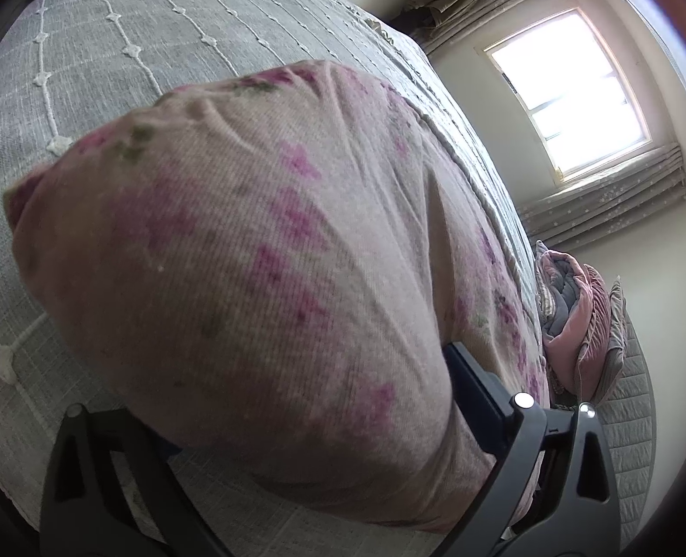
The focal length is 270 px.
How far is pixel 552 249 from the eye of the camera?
191.6 centimetres

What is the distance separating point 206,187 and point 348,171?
45mm

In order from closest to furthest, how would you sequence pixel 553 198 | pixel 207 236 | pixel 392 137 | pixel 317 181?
pixel 207 236
pixel 317 181
pixel 392 137
pixel 553 198

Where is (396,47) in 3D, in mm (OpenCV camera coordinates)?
(191, -771, 635)

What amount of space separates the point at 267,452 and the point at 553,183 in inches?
107.35

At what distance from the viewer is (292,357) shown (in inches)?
1.95

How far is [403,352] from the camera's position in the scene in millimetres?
65

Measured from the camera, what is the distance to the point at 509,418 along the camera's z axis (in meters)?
0.061

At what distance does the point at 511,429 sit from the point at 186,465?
0.125 m

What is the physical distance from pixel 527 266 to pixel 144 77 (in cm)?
127.4

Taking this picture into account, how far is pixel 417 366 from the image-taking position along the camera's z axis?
0.067m

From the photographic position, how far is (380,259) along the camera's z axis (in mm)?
72

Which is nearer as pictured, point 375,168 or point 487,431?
point 487,431

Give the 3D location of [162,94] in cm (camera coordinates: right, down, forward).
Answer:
(-11.0, -11.4, 10.7)

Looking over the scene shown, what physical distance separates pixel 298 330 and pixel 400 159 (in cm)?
9.7

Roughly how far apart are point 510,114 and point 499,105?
4.85 inches

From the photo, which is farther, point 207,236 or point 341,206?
point 341,206

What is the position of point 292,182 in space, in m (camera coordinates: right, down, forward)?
(-0.012, -0.023, 0.060)

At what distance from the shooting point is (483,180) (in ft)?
2.222

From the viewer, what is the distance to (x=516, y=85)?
1.513 m

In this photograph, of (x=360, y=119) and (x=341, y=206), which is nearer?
(x=341, y=206)

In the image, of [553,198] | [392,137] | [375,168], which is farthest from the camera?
[553,198]

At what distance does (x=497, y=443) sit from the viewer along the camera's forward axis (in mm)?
61
